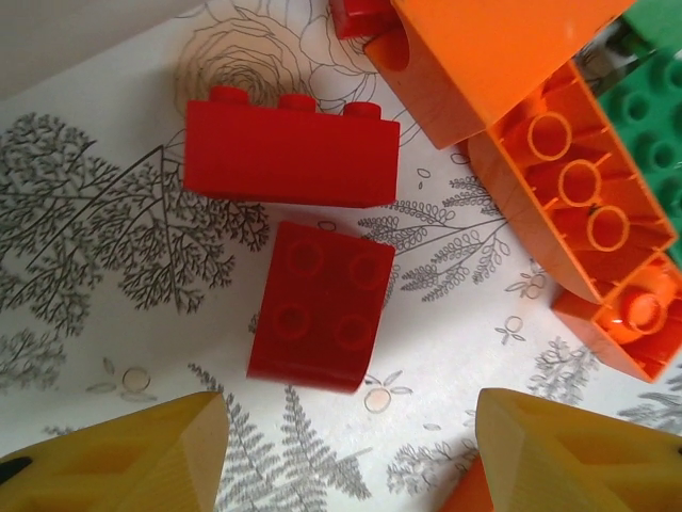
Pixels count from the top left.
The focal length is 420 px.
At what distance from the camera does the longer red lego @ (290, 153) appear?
about 0.093 m
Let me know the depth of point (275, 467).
about 0.130 m
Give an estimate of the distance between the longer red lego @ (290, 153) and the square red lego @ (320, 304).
about 0.038 m
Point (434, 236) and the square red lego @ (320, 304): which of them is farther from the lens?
point (434, 236)
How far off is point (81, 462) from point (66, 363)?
about 0.063 m
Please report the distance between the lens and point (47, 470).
about 0.061 m
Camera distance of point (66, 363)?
about 0.117 m
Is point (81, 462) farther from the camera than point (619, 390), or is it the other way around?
point (619, 390)
